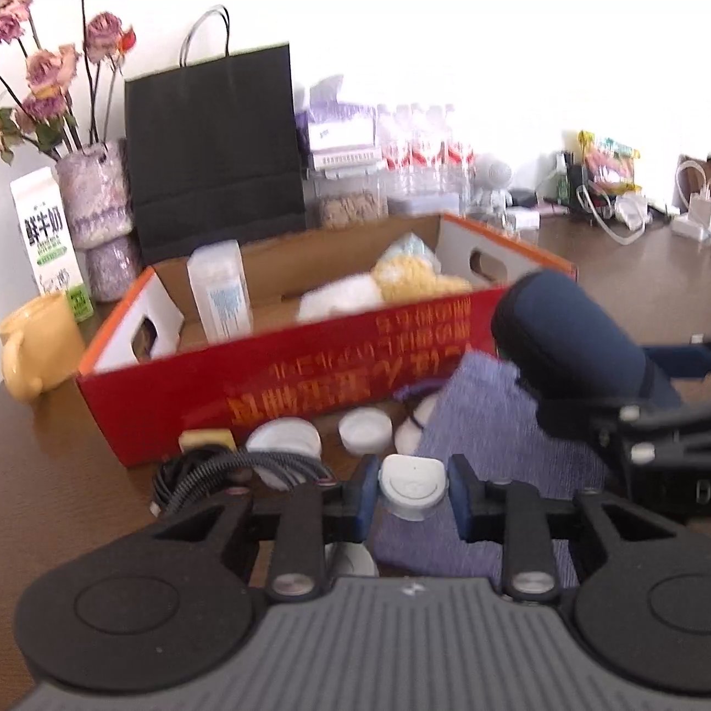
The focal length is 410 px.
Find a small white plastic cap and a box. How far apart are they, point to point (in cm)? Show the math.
Small white plastic cap: at (412, 483), depth ≈ 13.2 cm
Box: at (150, 379), depth ≈ 19.0 cm
Difference in the image plane ≈ 14.6 cm
Depth difference = 19.0 - 13.2 = 5.8 cm
Distance = sqrt(difference in the image plane^2 + depth difference^2) = sqrt(14.6^2 + 5.8^2) = 15.7 cm
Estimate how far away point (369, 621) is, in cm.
5.1
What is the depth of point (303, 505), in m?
0.088
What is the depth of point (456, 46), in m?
0.602
